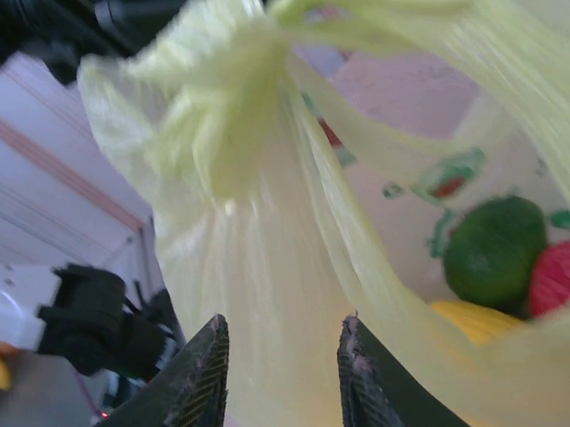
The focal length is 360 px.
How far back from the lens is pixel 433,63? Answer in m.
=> It's about 0.472 meters away.
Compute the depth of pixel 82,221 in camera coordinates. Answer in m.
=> Approximately 0.646 meters.
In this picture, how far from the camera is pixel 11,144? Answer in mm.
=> It's roughly 549 millimeters from the lens.
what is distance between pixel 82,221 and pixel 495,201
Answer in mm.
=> Roughly 646 millimeters.
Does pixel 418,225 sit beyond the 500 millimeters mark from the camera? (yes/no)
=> No.
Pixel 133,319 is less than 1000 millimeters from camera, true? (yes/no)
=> Yes.
